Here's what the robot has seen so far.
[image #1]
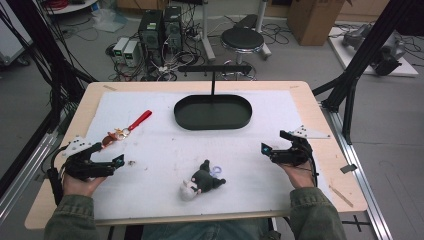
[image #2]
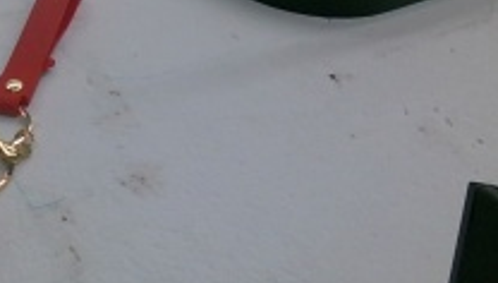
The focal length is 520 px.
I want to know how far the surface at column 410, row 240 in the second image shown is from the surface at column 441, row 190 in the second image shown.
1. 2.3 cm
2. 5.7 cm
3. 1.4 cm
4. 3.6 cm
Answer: 4
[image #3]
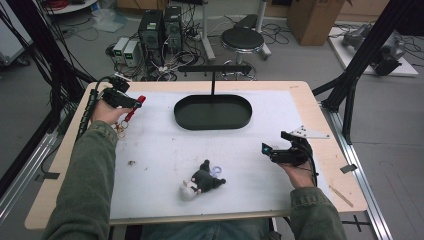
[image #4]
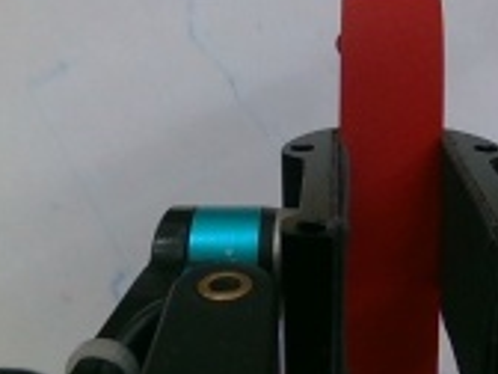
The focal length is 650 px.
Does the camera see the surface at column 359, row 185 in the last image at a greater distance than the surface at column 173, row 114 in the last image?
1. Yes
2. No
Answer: 2
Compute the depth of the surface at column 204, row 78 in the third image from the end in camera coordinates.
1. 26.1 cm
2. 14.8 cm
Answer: 1
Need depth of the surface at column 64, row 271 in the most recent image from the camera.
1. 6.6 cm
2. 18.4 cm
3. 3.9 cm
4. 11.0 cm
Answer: 2
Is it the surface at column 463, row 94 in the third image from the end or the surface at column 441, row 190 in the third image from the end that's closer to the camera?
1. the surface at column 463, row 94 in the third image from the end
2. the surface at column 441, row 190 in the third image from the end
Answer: 2
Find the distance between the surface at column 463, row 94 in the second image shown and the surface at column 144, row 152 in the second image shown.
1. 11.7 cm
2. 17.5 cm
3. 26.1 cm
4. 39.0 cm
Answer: 2
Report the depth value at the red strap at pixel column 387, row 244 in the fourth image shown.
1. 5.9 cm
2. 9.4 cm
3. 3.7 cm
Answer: 2
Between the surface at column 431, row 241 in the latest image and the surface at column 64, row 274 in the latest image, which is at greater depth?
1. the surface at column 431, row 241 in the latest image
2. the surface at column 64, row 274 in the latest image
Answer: 2
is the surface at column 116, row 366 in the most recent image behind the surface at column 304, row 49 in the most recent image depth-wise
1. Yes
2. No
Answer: 2
